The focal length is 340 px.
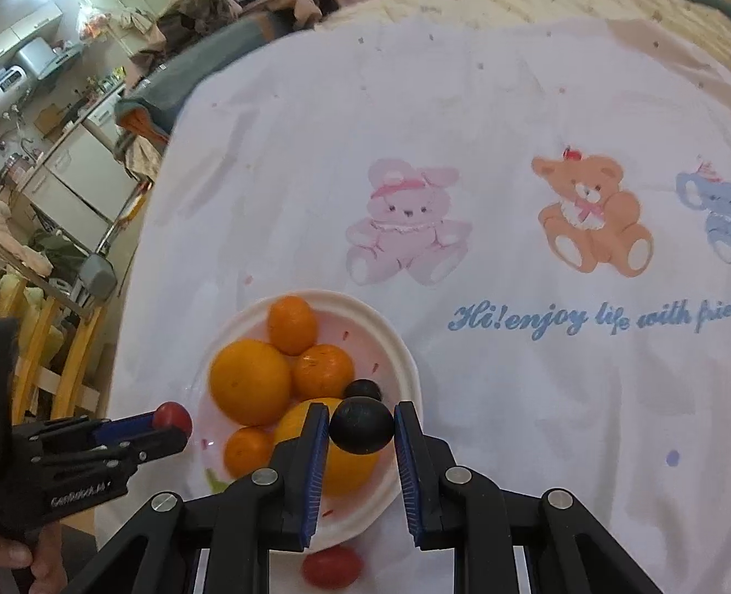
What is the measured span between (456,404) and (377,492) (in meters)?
0.073

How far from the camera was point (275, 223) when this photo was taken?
341 mm

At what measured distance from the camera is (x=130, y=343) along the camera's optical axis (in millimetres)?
314

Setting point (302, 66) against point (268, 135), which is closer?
point (268, 135)

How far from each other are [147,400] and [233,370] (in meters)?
0.142

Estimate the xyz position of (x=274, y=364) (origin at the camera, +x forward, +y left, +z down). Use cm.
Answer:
(21.8, 6.1, 4.5)

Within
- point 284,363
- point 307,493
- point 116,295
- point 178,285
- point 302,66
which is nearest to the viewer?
point 307,493

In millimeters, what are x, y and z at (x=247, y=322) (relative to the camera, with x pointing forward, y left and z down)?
(272, 99, 20)

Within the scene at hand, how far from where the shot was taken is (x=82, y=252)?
5.403ft

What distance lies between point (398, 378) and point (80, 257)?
237.6 centimetres

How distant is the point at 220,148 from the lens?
0.405 m

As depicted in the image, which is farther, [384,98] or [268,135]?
[268,135]

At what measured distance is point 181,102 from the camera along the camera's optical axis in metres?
0.407

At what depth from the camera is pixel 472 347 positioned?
21.3 centimetres

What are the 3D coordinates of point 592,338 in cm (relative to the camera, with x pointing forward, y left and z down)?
(18.4, -14.8, 2.4)

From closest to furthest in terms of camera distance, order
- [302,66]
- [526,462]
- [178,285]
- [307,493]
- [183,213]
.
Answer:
[307,493]
[526,462]
[178,285]
[183,213]
[302,66]

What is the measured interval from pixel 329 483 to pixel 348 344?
0.106 m

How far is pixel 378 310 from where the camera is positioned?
0.841 ft

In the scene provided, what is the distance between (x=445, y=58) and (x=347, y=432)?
0.534 metres

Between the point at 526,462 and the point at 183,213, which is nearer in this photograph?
the point at 526,462

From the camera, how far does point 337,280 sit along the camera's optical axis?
283 millimetres

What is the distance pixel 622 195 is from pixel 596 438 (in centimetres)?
20.4

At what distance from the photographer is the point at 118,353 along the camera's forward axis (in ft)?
1.071
